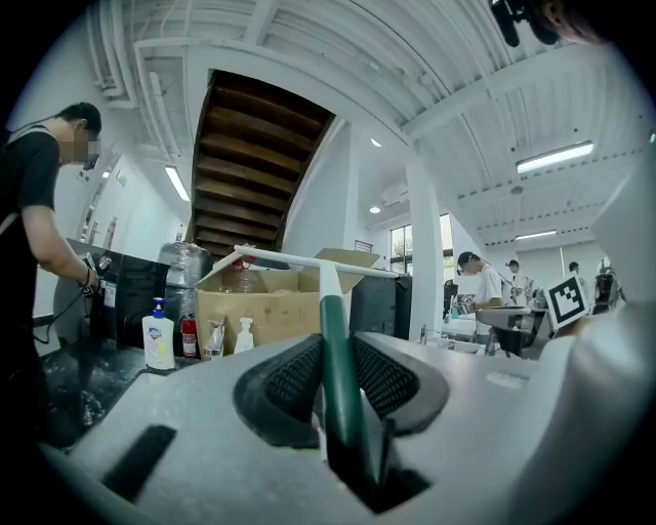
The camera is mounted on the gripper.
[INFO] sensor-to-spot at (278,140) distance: 1.31 meters
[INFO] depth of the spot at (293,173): 1.64 meters
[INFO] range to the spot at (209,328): 0.39 meters
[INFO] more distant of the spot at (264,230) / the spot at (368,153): the spot at (368,153)
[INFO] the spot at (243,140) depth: 1.25 meters
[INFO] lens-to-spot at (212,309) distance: 0.40 meters
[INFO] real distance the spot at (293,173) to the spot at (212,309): 1.70 meters
